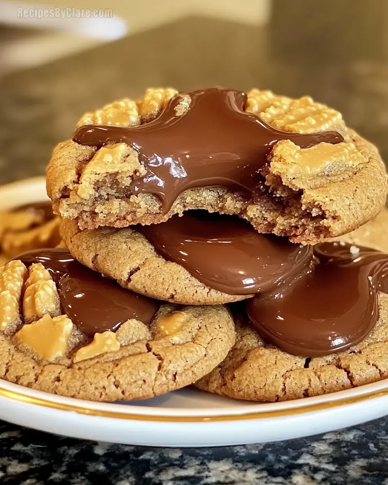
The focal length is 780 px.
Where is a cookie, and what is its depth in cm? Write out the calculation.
Position in the image: (189, 257)
Endpoints: (67, 245), (309, 263)
Size in the image = sqrt((309 - 67)^2 + (263 - 245)^2) = 243 px
Actual size: about 5.6 cm
Distance = focal length * actual size / size in the image = 780 * 5.6 / 243 = 18.0 cm
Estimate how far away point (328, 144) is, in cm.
18.4
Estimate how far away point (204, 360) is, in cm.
17.4
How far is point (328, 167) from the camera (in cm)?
18.1
